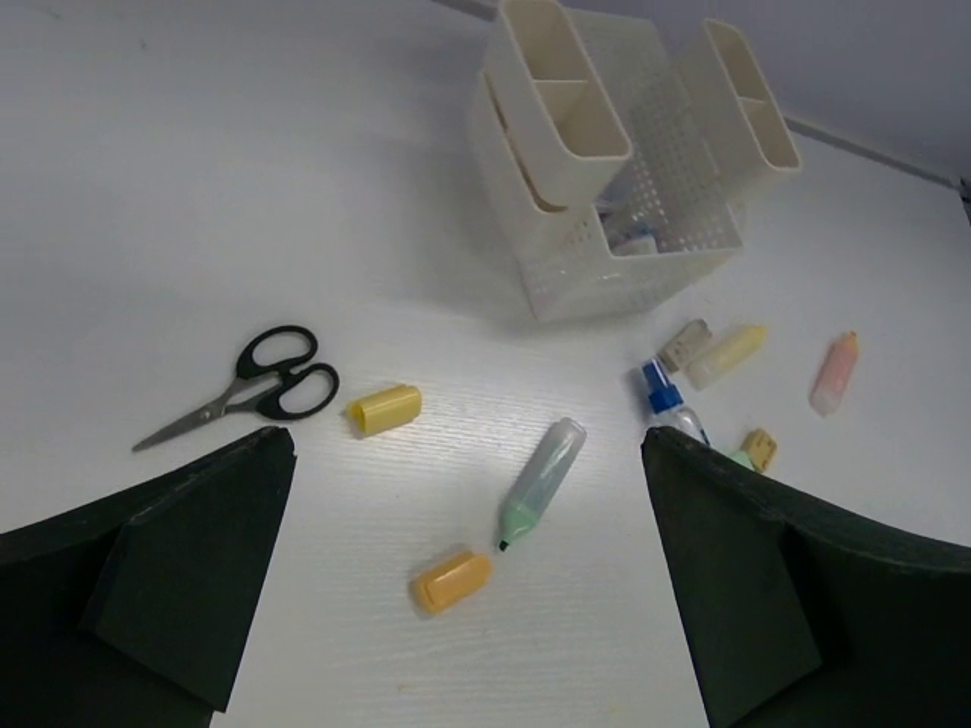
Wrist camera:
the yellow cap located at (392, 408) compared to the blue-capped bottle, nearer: The yellow cap
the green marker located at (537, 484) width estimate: 26 millimetres
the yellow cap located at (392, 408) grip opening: 23 millimetres
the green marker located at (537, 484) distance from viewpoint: 389 millimetres
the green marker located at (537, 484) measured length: 101 millimetres
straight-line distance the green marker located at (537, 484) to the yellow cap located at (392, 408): 108 millimetres
